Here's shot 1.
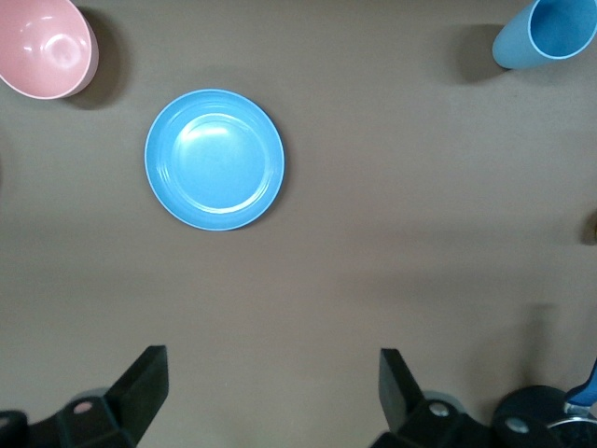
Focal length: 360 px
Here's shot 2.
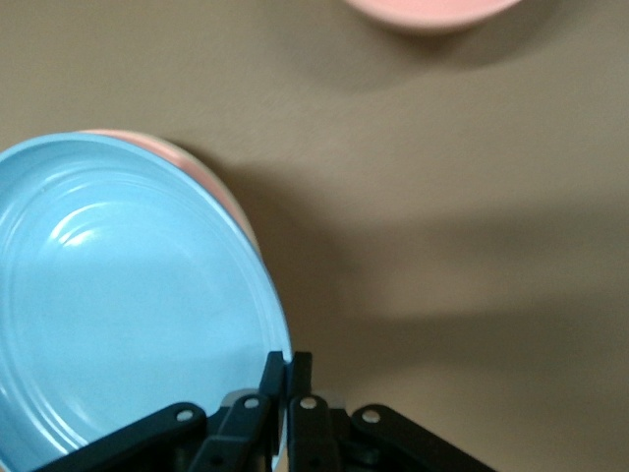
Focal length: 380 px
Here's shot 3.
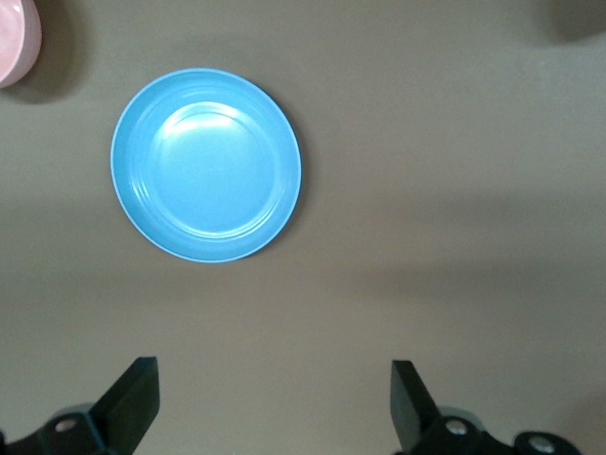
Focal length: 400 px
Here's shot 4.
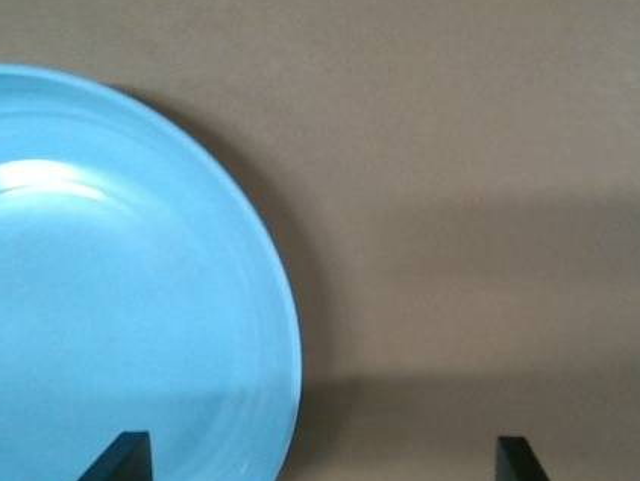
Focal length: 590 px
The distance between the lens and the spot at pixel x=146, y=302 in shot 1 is 57.9 cm.
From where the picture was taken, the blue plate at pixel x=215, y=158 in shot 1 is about 53.2 cm away.
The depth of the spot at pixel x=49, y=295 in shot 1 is 57.9 cm.
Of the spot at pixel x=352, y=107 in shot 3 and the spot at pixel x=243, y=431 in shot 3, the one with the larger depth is the spot at pixel x=243, y=431 in shot 3.
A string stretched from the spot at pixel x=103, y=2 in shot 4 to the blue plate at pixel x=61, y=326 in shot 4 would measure 12.2 cm.
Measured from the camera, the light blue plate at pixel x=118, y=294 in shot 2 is 17.3 cm away.
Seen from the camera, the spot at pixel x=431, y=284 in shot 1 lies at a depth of 56.8 cm.
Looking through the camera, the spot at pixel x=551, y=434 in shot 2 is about 23.4 cm away.
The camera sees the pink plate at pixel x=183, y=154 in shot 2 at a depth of 19.0 cm.
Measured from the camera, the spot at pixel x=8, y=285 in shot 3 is 48.0 cm away.
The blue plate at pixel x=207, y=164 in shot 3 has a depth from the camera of 42.7 cm.
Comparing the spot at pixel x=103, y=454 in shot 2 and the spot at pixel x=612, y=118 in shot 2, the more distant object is the spot at pixel x=612, y=118 in shot 2.
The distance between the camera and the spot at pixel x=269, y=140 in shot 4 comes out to 21.7 cm.
